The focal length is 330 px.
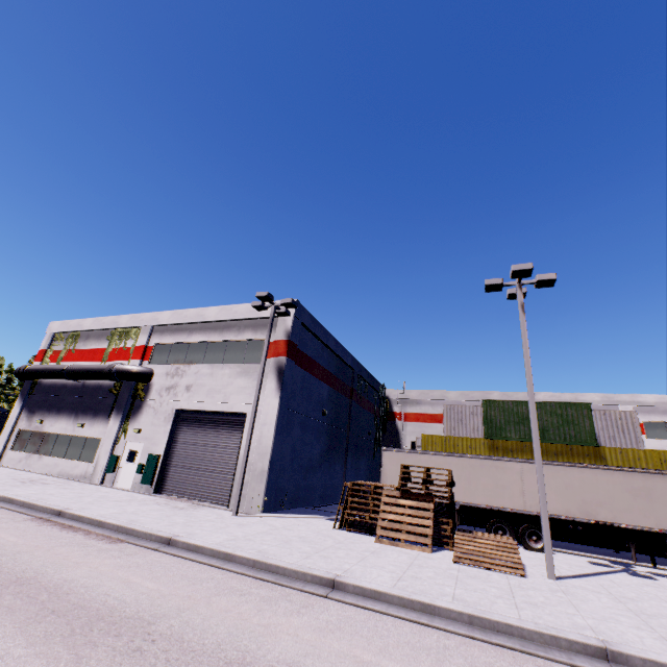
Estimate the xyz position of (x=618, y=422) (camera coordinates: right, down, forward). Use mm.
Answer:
(19324, 6041, 22609)

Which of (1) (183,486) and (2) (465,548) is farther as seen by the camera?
(1) (183,486)

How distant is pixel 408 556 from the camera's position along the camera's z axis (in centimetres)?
1041

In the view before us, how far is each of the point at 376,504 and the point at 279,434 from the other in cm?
578

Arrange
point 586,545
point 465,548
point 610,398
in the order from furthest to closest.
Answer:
point 610,398 → point 586,545 → point 465,548

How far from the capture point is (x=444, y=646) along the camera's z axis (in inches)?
223

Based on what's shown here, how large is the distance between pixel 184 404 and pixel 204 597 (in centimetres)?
1431

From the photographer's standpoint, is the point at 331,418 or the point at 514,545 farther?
the point at 331,418

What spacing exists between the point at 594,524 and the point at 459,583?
9512mm

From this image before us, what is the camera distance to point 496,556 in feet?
34.0

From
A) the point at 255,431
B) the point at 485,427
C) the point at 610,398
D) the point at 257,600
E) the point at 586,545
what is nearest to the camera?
the point at 257,600

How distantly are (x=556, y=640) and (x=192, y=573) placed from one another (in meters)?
7.42

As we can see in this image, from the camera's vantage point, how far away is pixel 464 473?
18703 millimetres

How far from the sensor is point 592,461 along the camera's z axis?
67.3 ft

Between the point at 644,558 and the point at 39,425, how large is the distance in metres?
37.2

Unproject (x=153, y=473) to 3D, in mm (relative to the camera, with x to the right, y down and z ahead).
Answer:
(-9796, 7638, 18172)

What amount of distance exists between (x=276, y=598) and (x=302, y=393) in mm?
13068

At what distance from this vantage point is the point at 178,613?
19.0ft

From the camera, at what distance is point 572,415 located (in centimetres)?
2155

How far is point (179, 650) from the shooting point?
4.72 meters

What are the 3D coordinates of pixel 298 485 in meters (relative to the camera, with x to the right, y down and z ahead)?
(-1.97, 8.55, 18.81)

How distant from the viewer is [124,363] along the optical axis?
74.6 ft

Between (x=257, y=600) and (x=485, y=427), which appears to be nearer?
(x=257, y=600)
